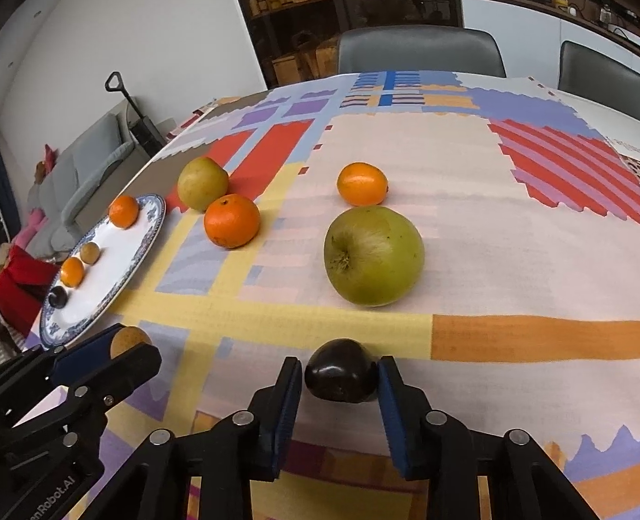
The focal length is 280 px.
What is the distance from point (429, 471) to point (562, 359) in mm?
99

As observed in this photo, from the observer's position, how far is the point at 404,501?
8.0cm

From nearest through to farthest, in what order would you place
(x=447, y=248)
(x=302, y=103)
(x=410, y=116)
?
(x=447, y=248), (x=410, y=116), (x=302, y=103)

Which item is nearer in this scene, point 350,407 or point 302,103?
point 350,407

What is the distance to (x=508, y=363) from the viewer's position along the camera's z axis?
0.347 ft

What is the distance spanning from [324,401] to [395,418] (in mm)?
49

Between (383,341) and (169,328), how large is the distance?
13.9 centimetres

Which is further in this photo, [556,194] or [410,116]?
[410,116]

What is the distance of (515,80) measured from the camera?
0.388 meters

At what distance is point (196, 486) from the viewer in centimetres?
9.9

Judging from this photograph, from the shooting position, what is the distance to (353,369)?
0.105 m

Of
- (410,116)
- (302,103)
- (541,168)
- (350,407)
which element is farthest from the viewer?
(302,103)

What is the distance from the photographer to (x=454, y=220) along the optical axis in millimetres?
172

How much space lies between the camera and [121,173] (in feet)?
5.049

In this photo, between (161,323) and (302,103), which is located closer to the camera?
(161,323)

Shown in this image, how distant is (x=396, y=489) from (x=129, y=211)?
1.143ft

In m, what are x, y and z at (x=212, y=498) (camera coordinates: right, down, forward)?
(-0.025, 0.051, 0.043)

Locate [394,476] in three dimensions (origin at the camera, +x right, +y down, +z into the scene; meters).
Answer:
(0.030, 0.088, 0.089)

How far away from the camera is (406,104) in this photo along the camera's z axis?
12.76 inches

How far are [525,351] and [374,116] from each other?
11.87 inches

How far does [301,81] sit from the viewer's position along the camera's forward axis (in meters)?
1.138

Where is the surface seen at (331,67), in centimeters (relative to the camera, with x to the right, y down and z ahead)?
(3.8, -87.1, 107.1)

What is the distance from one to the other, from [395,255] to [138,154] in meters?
2.178
